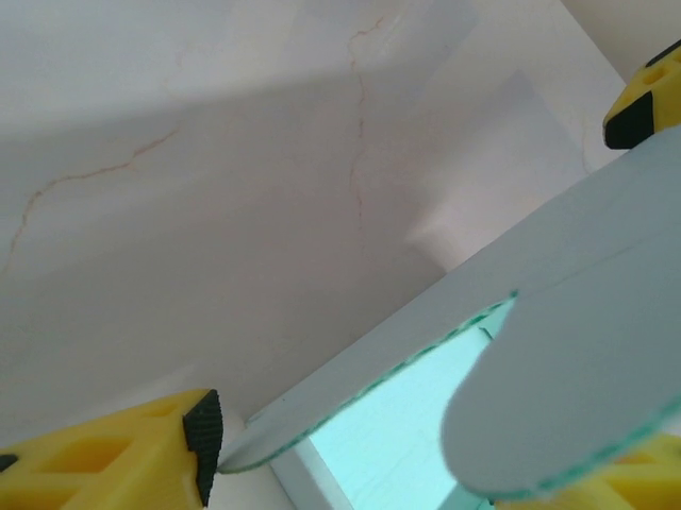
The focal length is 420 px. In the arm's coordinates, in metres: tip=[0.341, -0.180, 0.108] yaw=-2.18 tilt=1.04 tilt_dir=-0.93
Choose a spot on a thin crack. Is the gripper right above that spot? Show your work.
Thin crack: at (154, 143)
Spot straight below the gripper: (243, 444)
Error right in the image ≈ -0.059 m
Error up in the image ≈ 0.131 m
Image right, in the arm's axes = (cos(yaw), sin(yaw)) = (cos(-2.18), sin(-2.18)) = (-0.572, -0.820)
Image up, in the arm's axes = (-sin(yaw), cos(yaw)) = (0.820, -0.572)
Move = error right · image right + error up · image up = -0.059 · (-0.572, -0.820) + 0.131 · (0.820, -0.572) = (0.141, -0.027) m
Target = tip + move = (0.341, -0.180) + (0.141, -0.027) = (0.482, -0.207) m
Distance to move = √(0.141² + (-0.027)²) = 0.144 m
Lined up (within 0.02 m)? 0.144 ≥ 0.02, so no
